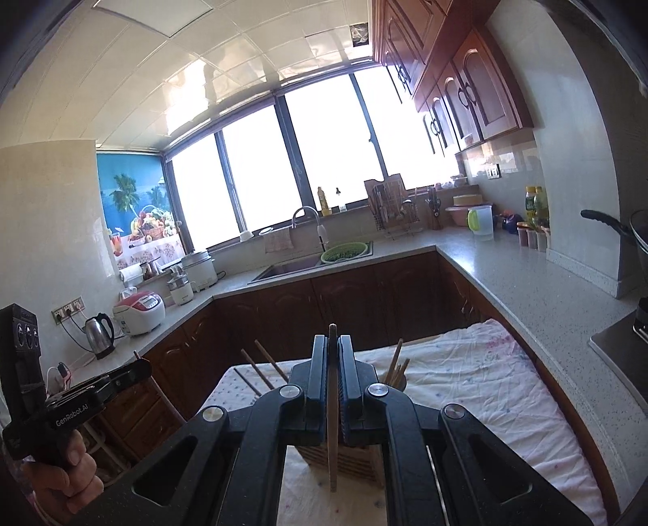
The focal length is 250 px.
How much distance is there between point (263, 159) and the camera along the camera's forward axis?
193.8 cm

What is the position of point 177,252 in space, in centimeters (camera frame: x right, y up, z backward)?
(-148.0, 24.6, -209.6)

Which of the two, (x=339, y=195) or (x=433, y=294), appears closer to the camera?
(x=433, y=294)

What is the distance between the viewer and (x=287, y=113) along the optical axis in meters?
1.764

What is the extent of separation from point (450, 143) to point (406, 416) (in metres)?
1.539

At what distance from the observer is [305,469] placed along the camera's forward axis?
12.67 inches

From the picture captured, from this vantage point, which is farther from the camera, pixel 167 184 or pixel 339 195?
pixel 167 184

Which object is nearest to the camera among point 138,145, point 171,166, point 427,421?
point 427,421

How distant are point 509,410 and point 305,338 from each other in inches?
51.64

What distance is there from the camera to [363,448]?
0.768 feet

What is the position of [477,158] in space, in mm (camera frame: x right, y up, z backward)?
(1048, 843, -1392)

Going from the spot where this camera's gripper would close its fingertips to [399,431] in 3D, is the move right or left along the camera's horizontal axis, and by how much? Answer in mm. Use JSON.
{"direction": "right", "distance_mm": 18}

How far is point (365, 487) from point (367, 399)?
330mm

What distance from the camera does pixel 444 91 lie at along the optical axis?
2.984 feet

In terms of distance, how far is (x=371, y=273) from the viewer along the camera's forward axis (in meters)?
1.320

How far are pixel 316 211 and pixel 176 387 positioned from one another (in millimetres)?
1462

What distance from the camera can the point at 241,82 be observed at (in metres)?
1.404

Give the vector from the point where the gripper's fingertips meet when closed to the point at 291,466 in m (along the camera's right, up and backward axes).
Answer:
(-0.066, -0.284, -0.203)

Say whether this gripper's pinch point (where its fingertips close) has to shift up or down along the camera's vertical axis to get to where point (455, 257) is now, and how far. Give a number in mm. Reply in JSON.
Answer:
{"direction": "up", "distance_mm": 118}

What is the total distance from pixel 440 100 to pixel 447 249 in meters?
0.846

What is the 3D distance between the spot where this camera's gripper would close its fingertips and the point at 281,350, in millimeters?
1543

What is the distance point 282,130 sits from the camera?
1.818m

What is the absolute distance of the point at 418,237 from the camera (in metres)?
1.468

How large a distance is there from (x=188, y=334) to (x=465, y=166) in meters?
2.284

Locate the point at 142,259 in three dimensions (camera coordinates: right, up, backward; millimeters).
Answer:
(-1553, 156, -1643)

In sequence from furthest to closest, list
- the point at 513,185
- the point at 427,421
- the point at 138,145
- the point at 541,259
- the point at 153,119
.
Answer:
the point at 138,145 → the point at 153,119 → the point at 513,185 → the point at 541,259 → the point at 427,421

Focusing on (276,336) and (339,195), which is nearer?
(276,336)
